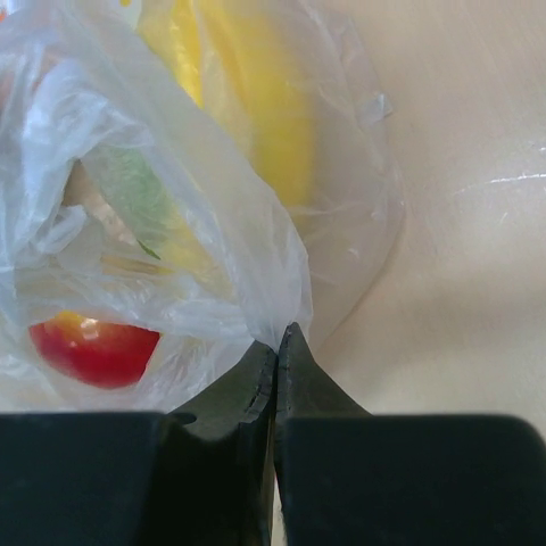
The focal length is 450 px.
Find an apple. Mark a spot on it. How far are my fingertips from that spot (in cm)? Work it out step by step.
Where the fingertips would meet: pixel (282, 334), depth ≈ 14.9 cm
Apple: pixel (107, 355), depth ≈ 20.8 cm
Ahead = object depth - fingertip depth = 20.8 - 14.9 = 5.9 cm
Right of the fingertips ≈ -8.3 cm
Down from the fingertips ≈ 1.8 cm
Straight-line distance = √(ahead² + right² + down²) = √(5.9² + (-8.3)² + 1.8²) = 10.3 cm
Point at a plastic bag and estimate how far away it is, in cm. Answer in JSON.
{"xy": [61, 198], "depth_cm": 20.7}
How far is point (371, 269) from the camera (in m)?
0.220
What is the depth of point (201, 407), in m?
0.081
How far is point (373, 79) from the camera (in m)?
0.217
